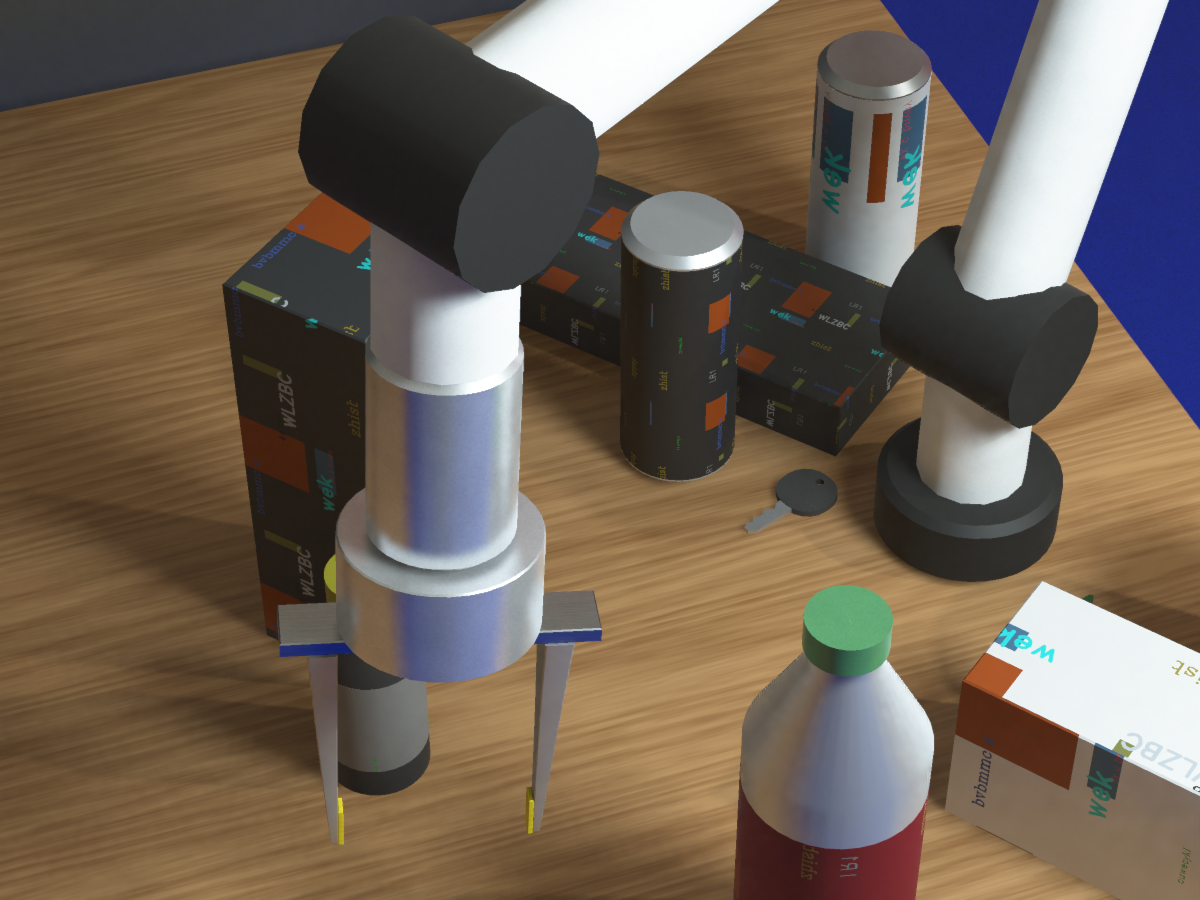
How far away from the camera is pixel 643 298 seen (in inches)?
46.56

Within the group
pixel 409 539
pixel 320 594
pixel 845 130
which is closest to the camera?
pixel 409 539

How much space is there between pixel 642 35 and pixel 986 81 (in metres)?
2.016

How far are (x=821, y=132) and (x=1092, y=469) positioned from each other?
7.94 inches

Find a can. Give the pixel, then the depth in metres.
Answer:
(867,153), 1.273 metres

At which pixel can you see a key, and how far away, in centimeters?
[798,498], 124.4 centimeters

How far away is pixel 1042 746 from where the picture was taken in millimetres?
1056

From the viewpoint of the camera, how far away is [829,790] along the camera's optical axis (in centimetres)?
93.4

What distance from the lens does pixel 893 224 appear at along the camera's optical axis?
1306 mm

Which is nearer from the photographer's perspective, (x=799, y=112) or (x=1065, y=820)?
(x=1065, y=820)

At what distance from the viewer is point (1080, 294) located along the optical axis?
112.9 centimetres

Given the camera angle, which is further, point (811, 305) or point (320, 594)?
point (811, 305)

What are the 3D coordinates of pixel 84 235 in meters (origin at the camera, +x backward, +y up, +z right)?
(-1.387, 0.109, -0.262)

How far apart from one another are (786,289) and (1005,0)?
1.694 metres

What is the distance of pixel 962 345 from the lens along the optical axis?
1.129 metres

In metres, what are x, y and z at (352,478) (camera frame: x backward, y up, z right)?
(-1.082, -0.011, -0.098)

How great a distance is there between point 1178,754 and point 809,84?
0.556m

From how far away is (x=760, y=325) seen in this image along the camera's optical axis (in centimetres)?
128.8

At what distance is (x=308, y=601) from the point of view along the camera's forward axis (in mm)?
1153
